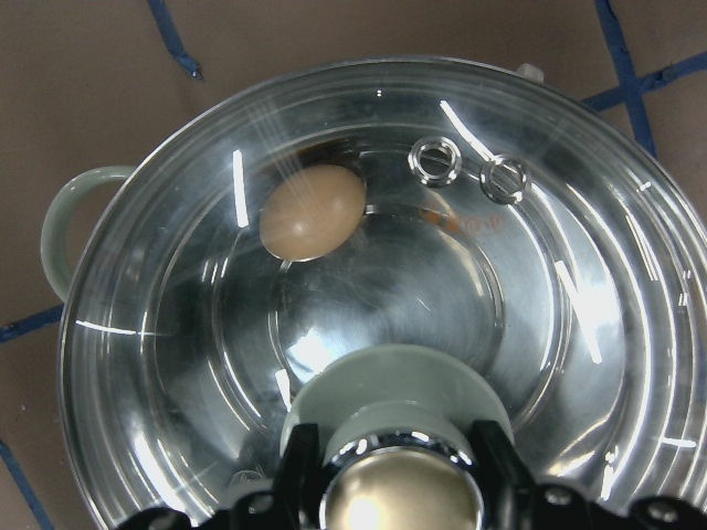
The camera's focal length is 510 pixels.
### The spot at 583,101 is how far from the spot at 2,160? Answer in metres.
Roughly 0.363 meters in a straight line.

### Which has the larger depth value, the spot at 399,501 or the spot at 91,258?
Looks like the spot at 91,258.

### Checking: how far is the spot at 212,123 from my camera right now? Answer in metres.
About 0.186 meters.

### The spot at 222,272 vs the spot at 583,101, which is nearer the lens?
The spot at 222,272, by the look of it.

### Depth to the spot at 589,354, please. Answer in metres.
I'd estimate 0.243 meters.

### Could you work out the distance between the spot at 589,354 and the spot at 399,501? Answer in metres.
0.152 meters or so.

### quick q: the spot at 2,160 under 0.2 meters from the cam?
no

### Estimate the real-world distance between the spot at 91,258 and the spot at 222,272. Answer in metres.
Straight line: 0.071 meters.

